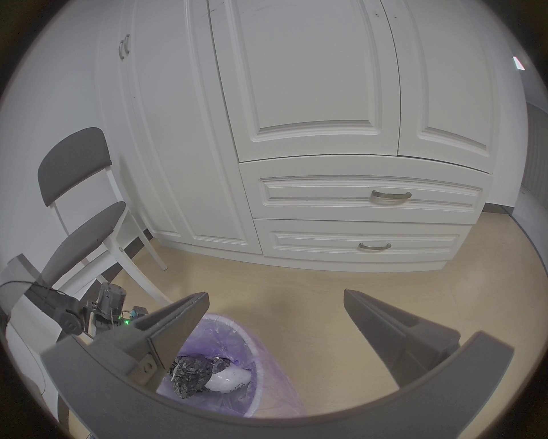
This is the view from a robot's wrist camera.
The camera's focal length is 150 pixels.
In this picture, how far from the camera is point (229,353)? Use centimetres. 24.1
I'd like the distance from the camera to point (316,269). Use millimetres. 571
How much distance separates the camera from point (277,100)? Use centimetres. 27.1
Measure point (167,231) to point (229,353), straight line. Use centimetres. 72.9
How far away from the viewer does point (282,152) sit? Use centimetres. 33.8
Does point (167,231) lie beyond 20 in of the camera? yes
